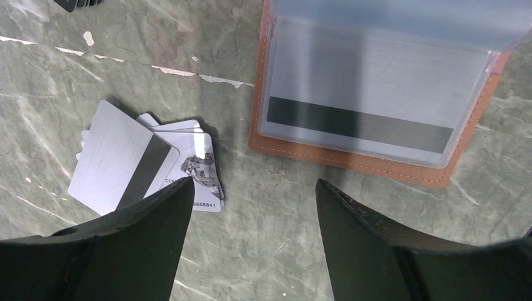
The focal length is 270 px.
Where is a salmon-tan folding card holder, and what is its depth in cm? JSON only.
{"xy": [370, 100], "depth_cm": 12.5}
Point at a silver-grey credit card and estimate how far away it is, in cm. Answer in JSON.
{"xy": [128, 159], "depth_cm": 16.8}
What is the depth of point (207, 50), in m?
0.137
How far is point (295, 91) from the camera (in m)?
0.130
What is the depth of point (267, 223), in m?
0.177
